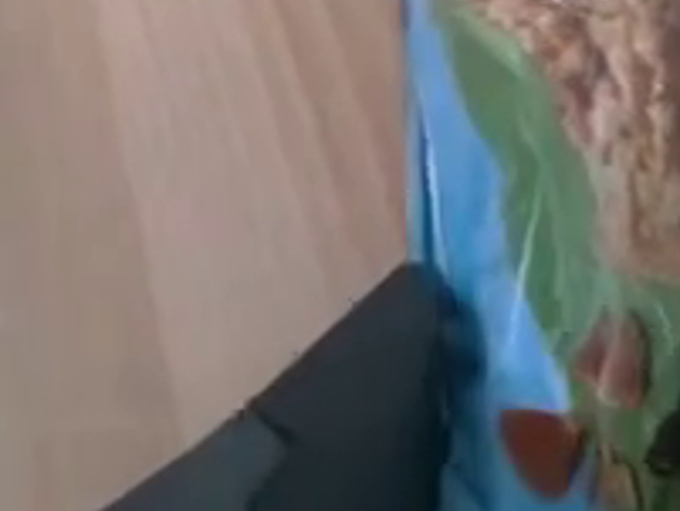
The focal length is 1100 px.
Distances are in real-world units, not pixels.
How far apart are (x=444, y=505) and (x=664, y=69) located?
0.04m

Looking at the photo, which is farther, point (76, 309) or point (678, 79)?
point (76, 309)

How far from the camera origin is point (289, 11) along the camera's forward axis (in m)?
0.11

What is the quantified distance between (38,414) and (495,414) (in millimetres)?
46

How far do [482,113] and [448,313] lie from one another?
16 mm

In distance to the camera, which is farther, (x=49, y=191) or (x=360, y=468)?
(x=49, y=191)

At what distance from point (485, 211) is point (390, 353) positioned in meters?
0.01

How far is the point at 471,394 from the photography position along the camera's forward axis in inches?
3.41

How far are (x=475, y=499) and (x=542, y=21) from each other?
3.8 cm

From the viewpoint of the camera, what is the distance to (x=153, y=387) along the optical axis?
0.347 ft

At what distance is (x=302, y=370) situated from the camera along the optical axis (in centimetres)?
8.2

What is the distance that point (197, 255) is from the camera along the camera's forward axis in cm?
10.6

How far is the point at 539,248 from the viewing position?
85mm

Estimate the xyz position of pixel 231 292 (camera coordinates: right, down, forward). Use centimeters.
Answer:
(-1.0, 0.3, 10.5)

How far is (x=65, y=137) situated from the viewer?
0.11m

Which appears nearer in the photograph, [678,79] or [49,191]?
[678,79]

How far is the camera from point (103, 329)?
0.352 feet

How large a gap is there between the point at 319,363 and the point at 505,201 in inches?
0.75

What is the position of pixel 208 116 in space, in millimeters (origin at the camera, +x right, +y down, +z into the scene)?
(-12, -14, 107)

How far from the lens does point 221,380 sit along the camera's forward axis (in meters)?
0.10

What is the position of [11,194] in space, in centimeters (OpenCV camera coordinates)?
(-3.1, -0.6, 11.0)
